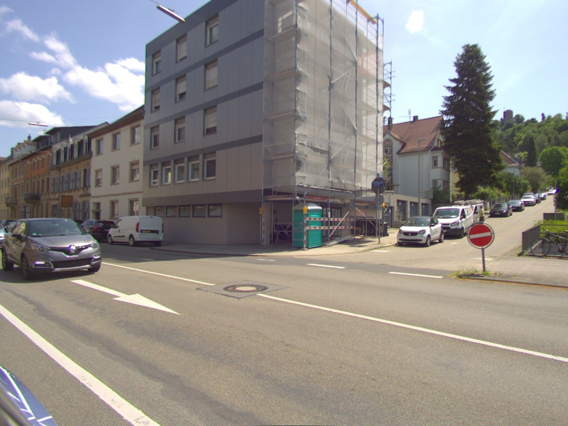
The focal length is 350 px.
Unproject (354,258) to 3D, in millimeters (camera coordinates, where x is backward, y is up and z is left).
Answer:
(-14121, -1759, -2833)

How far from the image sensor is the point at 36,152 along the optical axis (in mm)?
48952

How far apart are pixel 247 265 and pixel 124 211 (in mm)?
22877

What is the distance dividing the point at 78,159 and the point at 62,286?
115 feet

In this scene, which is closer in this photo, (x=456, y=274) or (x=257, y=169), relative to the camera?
(x=456, y=274)

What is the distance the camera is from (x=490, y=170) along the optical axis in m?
43.1

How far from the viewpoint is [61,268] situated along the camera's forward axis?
31.5 feet

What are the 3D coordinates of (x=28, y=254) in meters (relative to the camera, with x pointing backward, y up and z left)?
(-9.29, -1.03, 6.50)

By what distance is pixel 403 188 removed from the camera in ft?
155

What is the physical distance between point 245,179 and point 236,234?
3574mm

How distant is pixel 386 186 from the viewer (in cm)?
1912

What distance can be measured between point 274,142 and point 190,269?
963cm

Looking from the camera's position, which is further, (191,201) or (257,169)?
(191,201)

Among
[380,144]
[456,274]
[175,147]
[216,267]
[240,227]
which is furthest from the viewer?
[175,147]

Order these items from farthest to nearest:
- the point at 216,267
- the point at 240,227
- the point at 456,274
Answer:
the point at 240,227, the point at 216,267, the point at 456,274

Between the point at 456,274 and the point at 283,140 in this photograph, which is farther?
the point at 283,140

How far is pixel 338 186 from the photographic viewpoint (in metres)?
21.0

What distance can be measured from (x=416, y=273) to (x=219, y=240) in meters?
14.1

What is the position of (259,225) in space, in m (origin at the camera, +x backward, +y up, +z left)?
(-21.35, -0.74, 1.43)

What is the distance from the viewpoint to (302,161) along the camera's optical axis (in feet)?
55.9

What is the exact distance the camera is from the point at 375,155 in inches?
888

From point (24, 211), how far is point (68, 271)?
51.0 meters

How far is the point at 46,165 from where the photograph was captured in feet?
159
